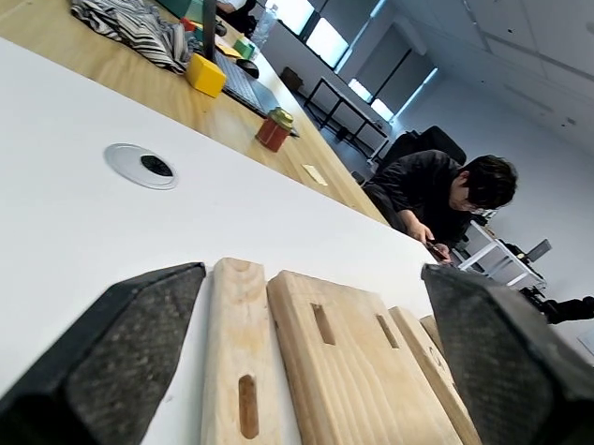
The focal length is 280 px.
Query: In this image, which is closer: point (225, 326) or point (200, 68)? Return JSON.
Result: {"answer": "point (225, 326)"}
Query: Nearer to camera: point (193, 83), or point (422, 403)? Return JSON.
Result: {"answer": "point (422, 403)"}
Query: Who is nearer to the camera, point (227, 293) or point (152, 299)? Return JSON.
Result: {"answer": "point (152, 299)"}
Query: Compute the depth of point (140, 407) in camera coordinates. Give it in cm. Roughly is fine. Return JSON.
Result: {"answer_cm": 6}
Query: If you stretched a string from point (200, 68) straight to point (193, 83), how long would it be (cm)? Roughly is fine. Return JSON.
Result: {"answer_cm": 3}
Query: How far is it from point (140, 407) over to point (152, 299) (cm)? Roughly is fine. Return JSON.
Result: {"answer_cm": 2}
